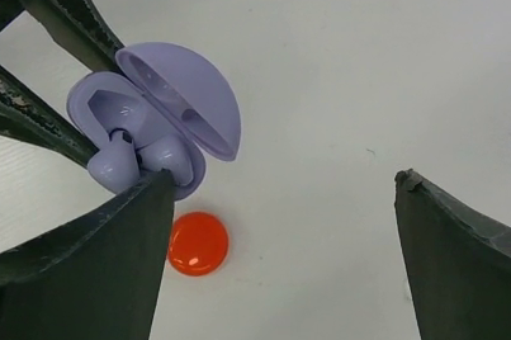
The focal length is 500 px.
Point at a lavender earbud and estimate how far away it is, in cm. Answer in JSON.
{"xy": [114, 166], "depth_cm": 14.0}
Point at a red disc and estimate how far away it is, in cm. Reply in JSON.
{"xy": [198, 244], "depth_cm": 37.8}
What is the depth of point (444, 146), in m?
0.474
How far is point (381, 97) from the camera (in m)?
0.463
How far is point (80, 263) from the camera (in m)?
0.083
